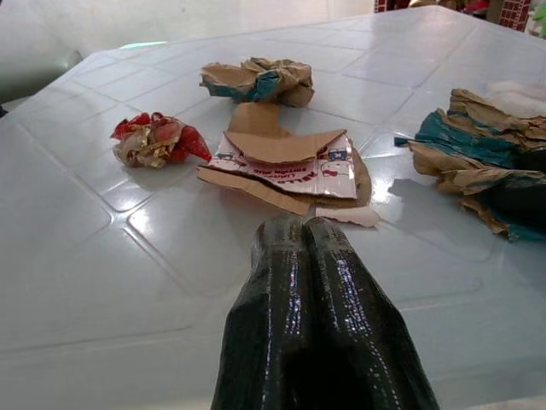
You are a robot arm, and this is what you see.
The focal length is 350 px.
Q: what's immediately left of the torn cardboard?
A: a crumpled red and tan wad
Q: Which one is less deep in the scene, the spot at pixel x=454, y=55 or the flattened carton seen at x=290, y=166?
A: the flattened carton seen at x=290, y=166
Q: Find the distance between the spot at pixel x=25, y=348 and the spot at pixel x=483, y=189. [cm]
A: around 26.1 centimeters
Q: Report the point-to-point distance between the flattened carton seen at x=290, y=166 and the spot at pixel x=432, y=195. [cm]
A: around 10.1 centimeters
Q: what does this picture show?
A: A black gripper pointing at crumpled paper and torn cardboard scattered on a shiny white surface.
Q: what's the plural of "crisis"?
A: The plural of "crisis" is "crises".
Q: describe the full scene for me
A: A black two-fingered gripper reaches over a glossy white surface with a grid of lines. Ahead of it are a torn, flattened piece of printed cardboard, a red and tan crumpled wad, and crumpled brown and teal paper behind and to the right. A pale wall and some reddish items show in the background.
